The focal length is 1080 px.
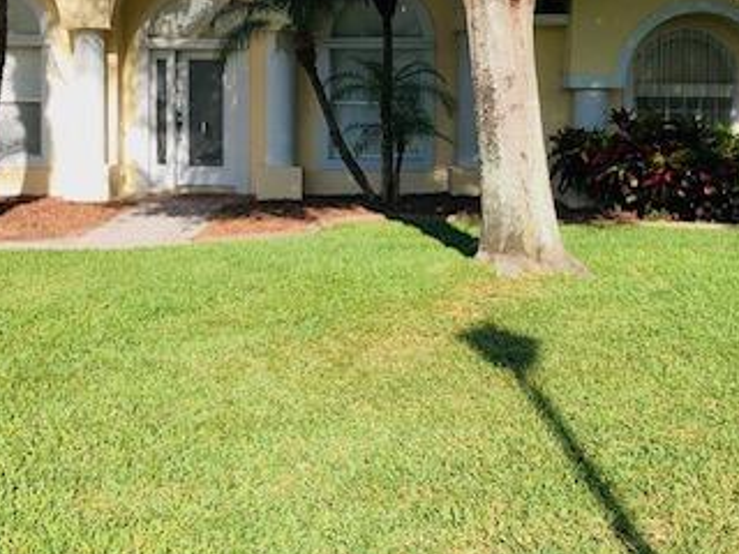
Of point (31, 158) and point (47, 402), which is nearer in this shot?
point (47, 402)

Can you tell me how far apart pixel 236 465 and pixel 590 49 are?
41.9ft

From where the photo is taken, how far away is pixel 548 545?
15.1 ft

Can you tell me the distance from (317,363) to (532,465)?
2.16 meters

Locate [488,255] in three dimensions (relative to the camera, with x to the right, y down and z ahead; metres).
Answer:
(1.12, -0.21, 10.25)

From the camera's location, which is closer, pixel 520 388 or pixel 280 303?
pixel 520 388

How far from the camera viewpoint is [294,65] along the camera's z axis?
54.9 feet

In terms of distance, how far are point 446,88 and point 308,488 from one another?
12921 millimetres

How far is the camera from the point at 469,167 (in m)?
17.4

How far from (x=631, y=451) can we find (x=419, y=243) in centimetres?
638

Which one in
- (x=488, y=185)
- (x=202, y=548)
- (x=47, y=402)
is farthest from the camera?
(x=488, y=185)

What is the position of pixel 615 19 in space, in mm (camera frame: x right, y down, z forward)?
(3828, -4008, 16649)

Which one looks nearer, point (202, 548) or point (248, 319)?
point (202, 548)

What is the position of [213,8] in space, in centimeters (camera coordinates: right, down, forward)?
(-259, -446, 1759)

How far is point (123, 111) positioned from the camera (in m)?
17.9

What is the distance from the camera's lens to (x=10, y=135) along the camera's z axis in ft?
56.8

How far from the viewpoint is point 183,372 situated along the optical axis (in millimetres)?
7030

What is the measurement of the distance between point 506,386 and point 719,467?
159cm

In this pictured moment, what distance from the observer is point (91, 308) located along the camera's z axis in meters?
8.79

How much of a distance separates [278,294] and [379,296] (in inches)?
34.6

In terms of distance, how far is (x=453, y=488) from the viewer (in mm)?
5195

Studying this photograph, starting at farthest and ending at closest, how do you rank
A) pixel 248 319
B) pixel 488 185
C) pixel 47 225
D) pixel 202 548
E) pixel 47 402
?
pixel 47 225 > pixel 488 185 > pixel 248 319 > pixel 47 402 > pixel 202 548

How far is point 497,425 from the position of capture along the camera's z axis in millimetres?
6090
